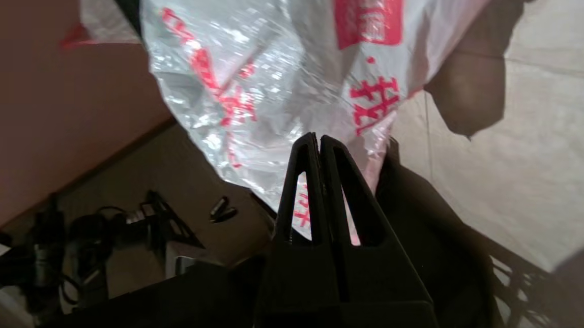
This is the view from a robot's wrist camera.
Is the distance from the camera to point (511, 274) greater than the distance to point (576, 277)? Yes or no?
yes
Give the depth of point (5, 67) relative to the camera.
68.2 centimeters
Camera-wise, point (458, 284) or point (34, 40), which is closer?
point (458, 284)
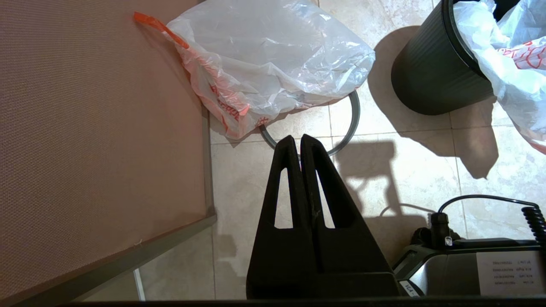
Is the distance from the camera to point (113, 132) greater than the distance to point (409, 48)? Yes or no?
no
Give the depth of point (18, 267) relative to the camera.
21.8 centimeters
Camera-wise, point (172, 60) or point (24, 182), which is closer?
point (24, 182)
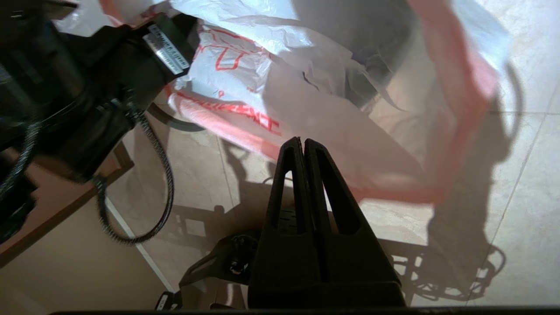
Is the distance from the camera to point (546, 137) greater than the distance to point (118, 182)? Yes or no?
no
Give the depth of point (123, 266) relative to the camera.
99.0 centimeters
Camera-wise, point (427, 267) or point (510, 171), which is closer?
point (510, 171)
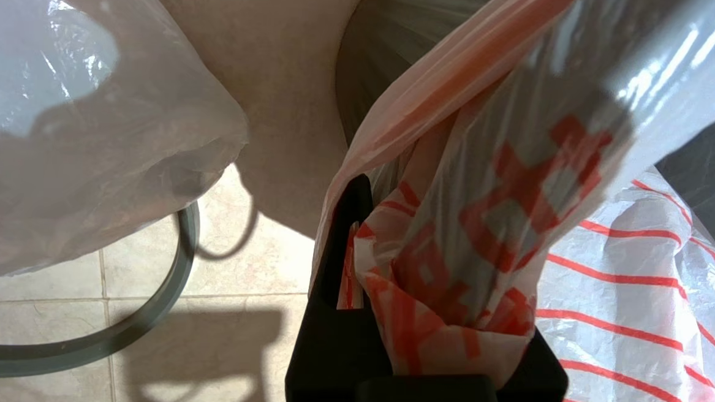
Is the distance from the camera to point (26, 59) greater than the distance to point (206, 49)? Yes or no?
no
Give the depth of point (2, 393) relative to the camera.
34.7 centimeters
Camera-wise, point (215, 152) or point (262, 378), which is closer?
point (215, 152)
